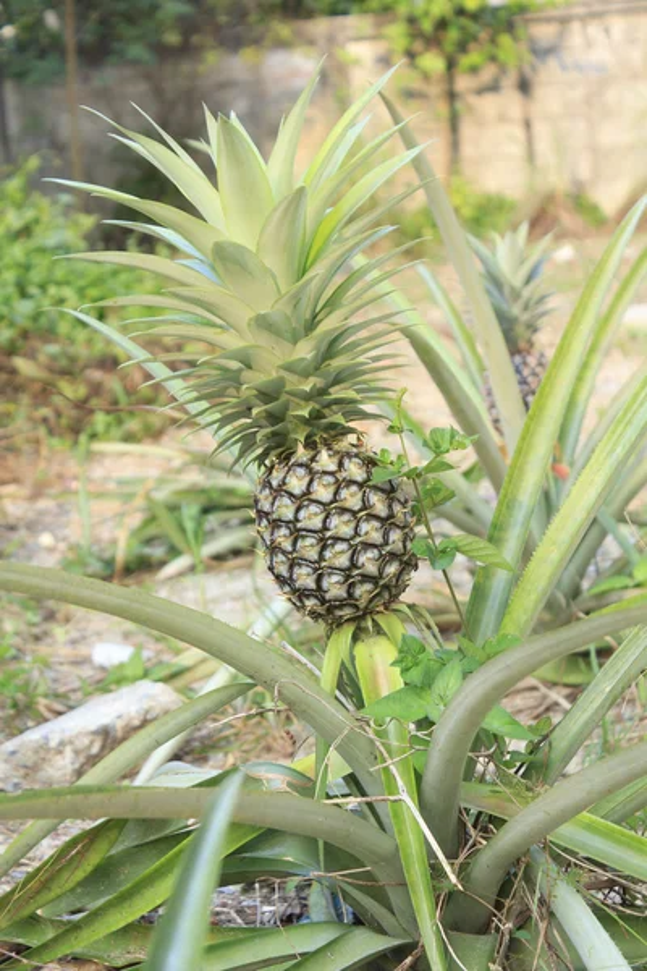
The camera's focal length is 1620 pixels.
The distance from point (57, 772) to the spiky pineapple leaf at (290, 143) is 62.6 cm.
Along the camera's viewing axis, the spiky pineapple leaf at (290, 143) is 111.9 cm out.
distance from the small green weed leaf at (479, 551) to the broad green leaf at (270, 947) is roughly 29.8 cm
